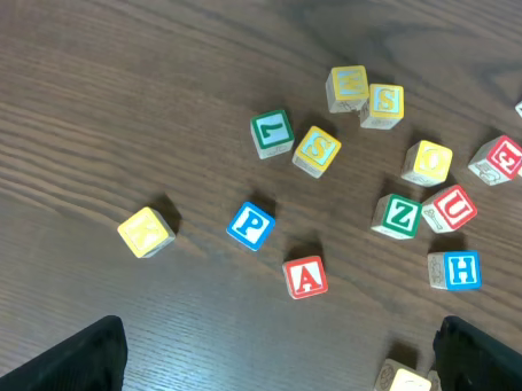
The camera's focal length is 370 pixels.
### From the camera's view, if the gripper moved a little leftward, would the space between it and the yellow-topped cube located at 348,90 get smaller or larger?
larger

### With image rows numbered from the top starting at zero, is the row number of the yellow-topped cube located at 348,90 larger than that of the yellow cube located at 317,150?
no

